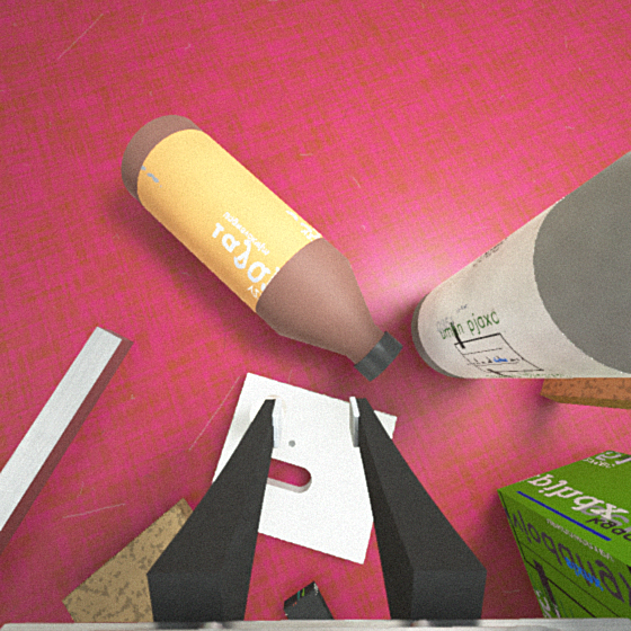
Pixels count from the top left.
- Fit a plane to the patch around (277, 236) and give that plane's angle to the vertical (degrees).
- 80°
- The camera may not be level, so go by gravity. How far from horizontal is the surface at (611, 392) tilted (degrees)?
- 89°
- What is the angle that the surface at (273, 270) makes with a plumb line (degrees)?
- 71°
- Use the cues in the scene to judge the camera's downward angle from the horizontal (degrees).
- 79°
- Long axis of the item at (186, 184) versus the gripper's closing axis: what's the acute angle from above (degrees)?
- 43°
